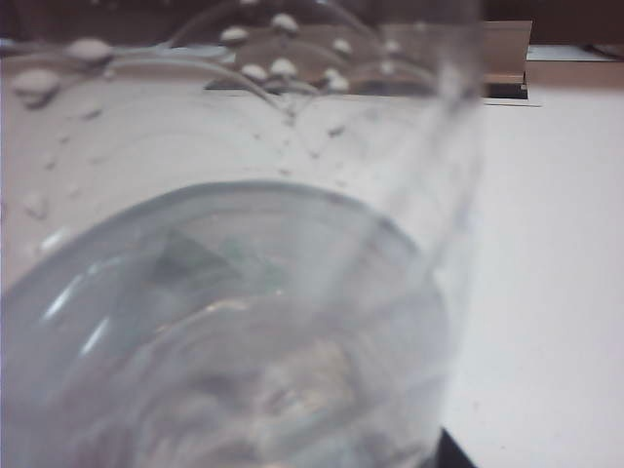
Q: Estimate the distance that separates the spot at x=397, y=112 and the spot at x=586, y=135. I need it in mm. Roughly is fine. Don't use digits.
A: One hundred seventy-seven millimetres
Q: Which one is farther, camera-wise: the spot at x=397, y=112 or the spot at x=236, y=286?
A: The spot at x=397, y=112
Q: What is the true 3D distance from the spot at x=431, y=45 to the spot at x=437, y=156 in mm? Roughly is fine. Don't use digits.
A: One hundred eighty-four millimetres
